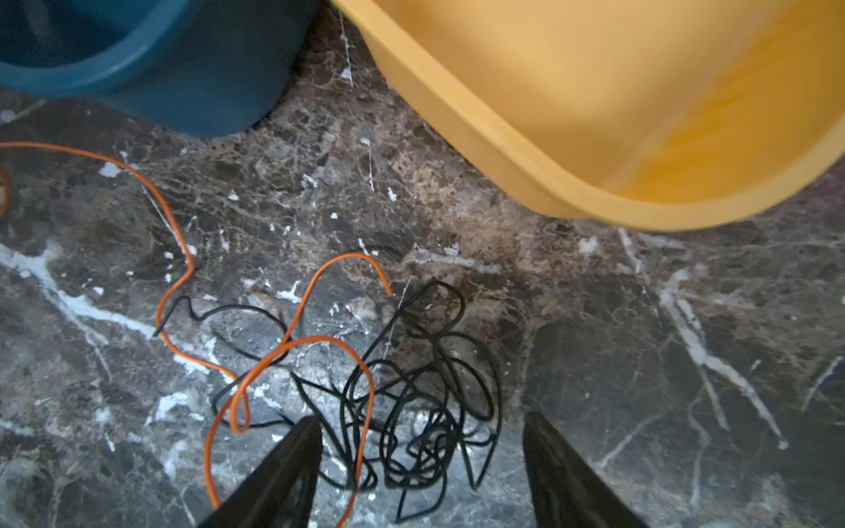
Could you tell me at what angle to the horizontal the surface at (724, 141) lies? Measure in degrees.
85
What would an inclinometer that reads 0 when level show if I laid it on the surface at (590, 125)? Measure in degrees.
3
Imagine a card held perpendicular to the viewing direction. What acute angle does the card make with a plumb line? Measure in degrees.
86
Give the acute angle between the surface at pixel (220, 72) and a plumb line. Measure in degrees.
9
